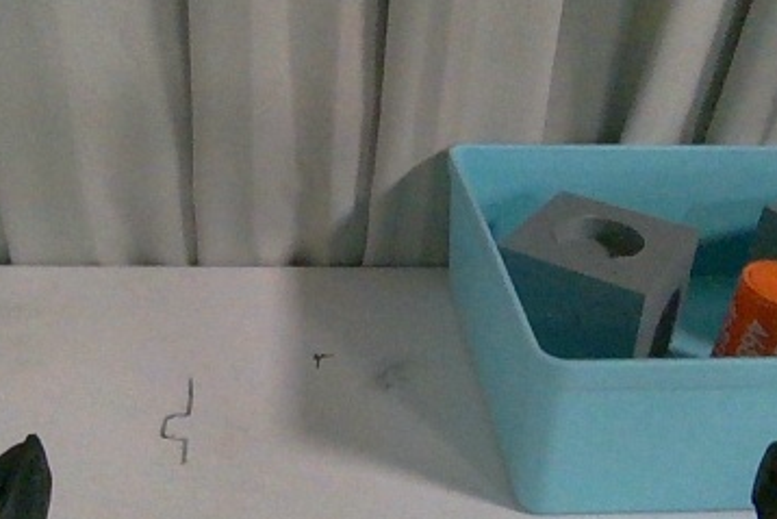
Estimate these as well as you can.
1. From the fingertips, how far forward (along the gripper axis) is the blue box at <621, 435>? I need it in meters.
0.232 metres
2. Give me the side offset to the blue box at <621, 435>, measured from the fingertips. I need it in meters.
Right by 0.139 metres
